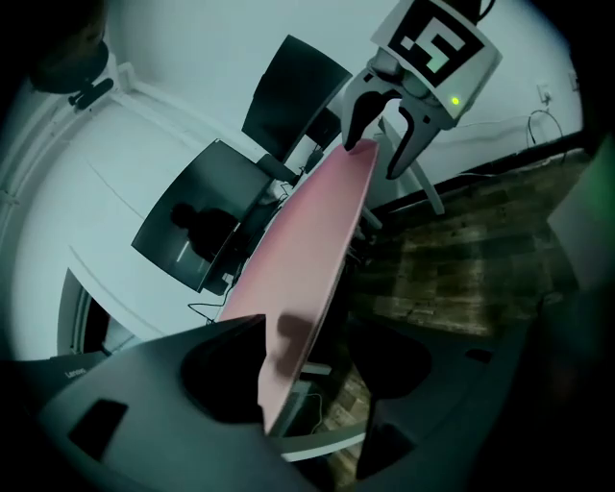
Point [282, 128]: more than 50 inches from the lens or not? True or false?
False.

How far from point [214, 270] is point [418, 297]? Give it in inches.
My estimate is 39.6 inches.

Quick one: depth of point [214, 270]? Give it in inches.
Its depth is about 23.1 inches.

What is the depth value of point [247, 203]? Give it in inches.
23.4 inches, roughly.

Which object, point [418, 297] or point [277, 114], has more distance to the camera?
Probably point [418, 297].

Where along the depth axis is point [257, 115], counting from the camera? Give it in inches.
About 21.9 inches.

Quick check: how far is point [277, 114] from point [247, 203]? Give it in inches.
Roughly 17.4 inches in a straight line.

